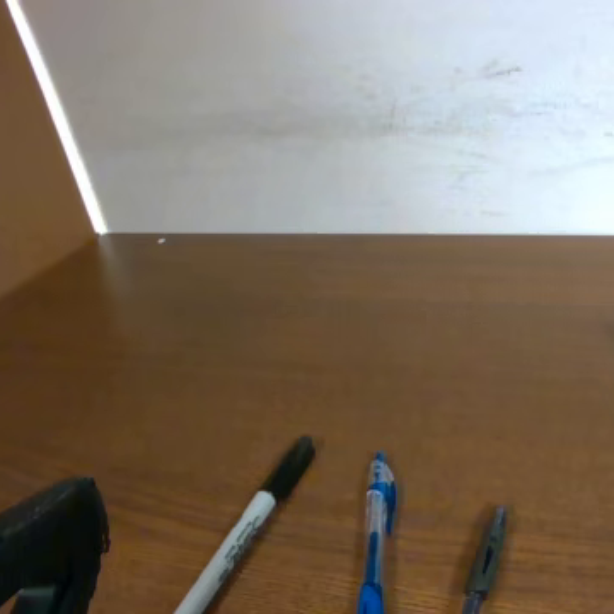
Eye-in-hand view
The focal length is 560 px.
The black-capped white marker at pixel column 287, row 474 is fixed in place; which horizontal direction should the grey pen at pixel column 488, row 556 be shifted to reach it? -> left
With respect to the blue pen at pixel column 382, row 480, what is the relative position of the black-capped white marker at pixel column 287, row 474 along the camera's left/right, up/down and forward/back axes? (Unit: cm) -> left 5.5, up 0.1, forward 0.7
